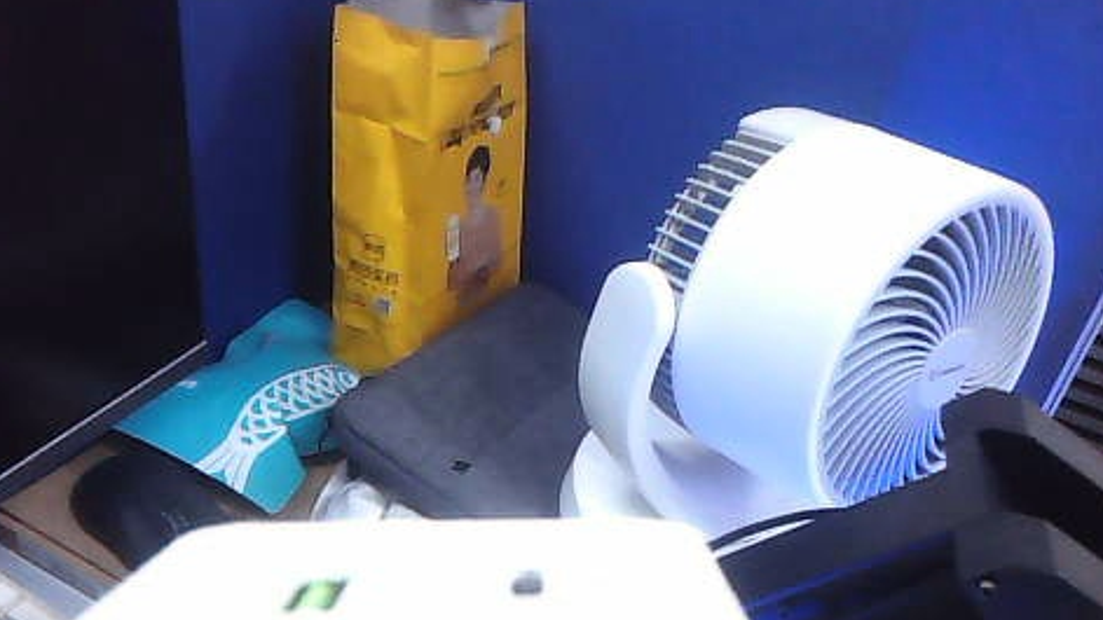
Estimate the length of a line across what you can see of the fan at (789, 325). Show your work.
Real size ≈ 24.5 cm
Endpoints: (599, 299), (1025, 359)
Size in the image = √((1025 − 599)² + (359 − 299)²) = 430 px
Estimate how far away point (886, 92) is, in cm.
73.6
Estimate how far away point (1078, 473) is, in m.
0.342
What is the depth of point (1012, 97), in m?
0.701
